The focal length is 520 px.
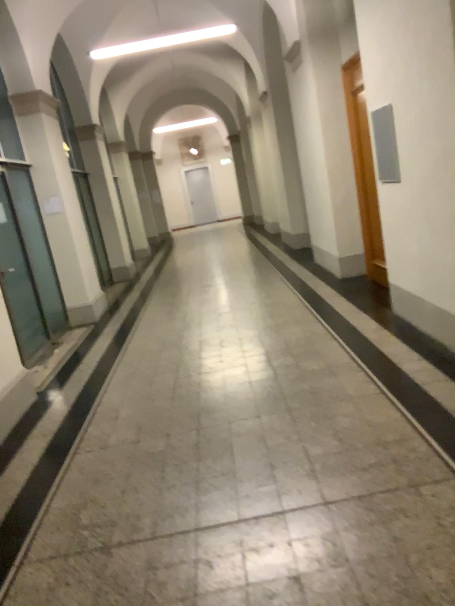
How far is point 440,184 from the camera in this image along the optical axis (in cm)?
343

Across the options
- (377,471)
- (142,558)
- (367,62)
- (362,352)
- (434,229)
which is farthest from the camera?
(367,62)

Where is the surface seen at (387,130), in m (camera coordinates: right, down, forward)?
(1.29, -1.39, 4.18)

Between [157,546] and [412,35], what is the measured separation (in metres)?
3.40

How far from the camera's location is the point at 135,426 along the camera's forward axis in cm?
358

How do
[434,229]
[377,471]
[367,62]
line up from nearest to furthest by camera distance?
[377,471] < [434,229] < [367,62]

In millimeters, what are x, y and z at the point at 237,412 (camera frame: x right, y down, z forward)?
(68, 726, 3495)

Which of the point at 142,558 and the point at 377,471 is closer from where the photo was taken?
the point at 142,558

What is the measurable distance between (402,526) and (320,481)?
1.59 ft

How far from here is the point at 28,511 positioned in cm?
280

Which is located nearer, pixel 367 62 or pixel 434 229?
pixel 434 229

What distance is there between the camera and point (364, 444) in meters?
2.80

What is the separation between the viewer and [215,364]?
14.7 feet

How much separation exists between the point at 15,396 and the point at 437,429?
10.2 feet

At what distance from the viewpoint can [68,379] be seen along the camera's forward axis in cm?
477

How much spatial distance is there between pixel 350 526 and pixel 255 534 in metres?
0.40

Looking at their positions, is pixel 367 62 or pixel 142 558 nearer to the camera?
pixel 142 558

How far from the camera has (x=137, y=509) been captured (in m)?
2.62

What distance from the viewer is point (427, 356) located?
3.76 m

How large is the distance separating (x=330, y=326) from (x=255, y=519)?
2714mm

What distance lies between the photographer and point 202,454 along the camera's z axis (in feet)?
9.93

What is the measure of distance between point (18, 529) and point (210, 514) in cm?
101

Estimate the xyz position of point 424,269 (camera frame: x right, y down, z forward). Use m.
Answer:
(1.49, -0.25, 3.95)
